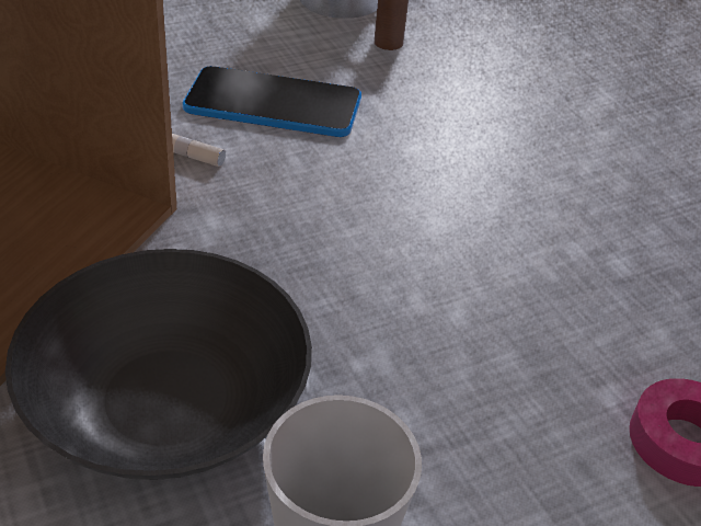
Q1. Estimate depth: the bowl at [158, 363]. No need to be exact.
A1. About 58 centimeters.

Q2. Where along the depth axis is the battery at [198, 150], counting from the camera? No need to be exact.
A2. About 74 centimeters.

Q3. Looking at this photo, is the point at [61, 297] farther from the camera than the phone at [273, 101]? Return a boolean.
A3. False

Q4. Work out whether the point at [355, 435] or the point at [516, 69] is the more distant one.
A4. The point at [516, 69].

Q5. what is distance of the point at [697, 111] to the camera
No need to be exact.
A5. About 85 centimeters.

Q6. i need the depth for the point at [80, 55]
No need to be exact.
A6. About 64 centimeters.

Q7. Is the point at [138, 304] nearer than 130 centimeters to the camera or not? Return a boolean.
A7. True

